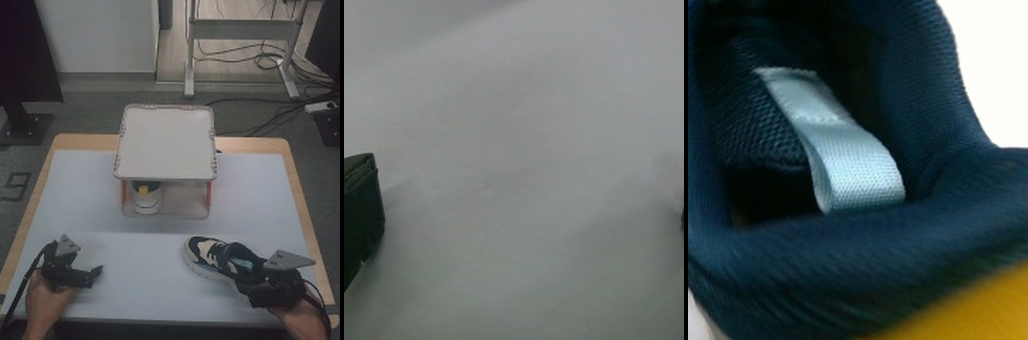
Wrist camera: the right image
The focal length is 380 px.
Between pixel (1020, 25) and pixel (1016, 125), the nearer to the camera turns out to be pixel (1016, 125).
Pixel (971, 13) appears at a camera distance of 23.6 centimetres.
The estimated depth of pixel (1006, 54) from the camera is 21.8 centimetres.
The real-world distance between pixel (971, 13) and pixel (1016, 125) is approximately 8.1 centimetres.
Pixel (987, 101) is at a depth of 19.9 centimetres.
The range from the camera to pixel (964, 37) is 22.4 centimetres.
Pixel (999, 47) sits 22.1 centimetres from the camera.
Taking depth into account, pixel (964, 37) and pixel (987, 101) are 4.7 centimetres apart.
